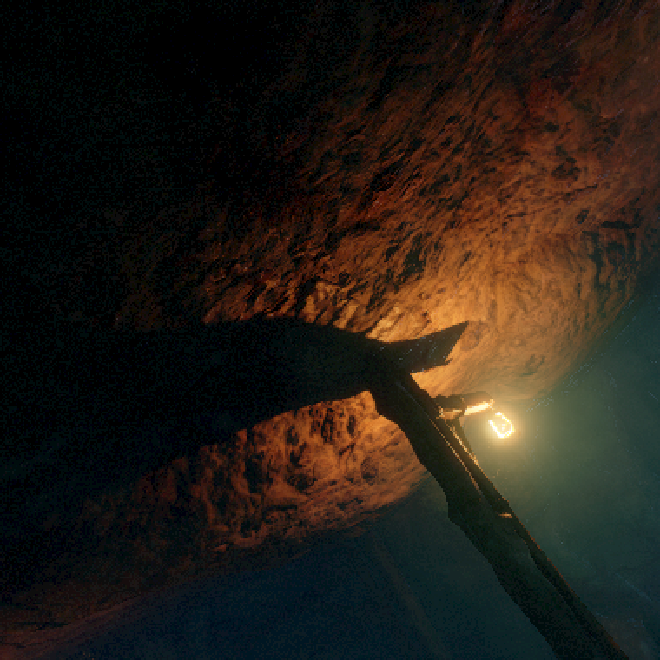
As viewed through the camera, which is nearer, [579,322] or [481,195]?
[481,195]

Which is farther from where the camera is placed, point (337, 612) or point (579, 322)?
point (337, 612)

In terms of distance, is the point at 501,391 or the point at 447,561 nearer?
the point at 501,391

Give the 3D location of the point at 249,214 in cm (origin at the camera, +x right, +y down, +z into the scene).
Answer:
(-51, -74, 352)

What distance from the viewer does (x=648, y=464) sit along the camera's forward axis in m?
13.3

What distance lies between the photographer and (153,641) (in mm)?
10439

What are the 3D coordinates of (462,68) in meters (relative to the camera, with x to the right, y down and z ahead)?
(0.95, -1.87, 3.93)

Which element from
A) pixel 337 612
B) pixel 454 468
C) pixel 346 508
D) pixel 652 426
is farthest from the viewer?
pixel 652 426

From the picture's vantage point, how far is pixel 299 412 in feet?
20.7

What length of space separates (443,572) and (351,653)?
2.64 m

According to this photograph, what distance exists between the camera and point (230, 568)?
758cm

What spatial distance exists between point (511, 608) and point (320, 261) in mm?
9395

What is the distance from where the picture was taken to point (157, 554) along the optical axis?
6.04 metres

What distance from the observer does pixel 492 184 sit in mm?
5581

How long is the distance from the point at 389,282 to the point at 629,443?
1103cm

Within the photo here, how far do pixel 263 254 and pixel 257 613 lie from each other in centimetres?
957

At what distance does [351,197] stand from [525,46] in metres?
2.04

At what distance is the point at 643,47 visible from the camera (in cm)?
525

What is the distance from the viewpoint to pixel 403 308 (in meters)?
5.56

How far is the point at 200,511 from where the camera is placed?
19.6 feet

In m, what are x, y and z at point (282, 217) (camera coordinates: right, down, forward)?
(-0.32, -0.76, 3.76)

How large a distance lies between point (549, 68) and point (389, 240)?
82.3 inches

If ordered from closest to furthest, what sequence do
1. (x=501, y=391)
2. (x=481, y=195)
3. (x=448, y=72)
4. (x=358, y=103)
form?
(x=358, y=103) < (x=448, y=72) < (x=481, y=195) < (x=501, y=391)
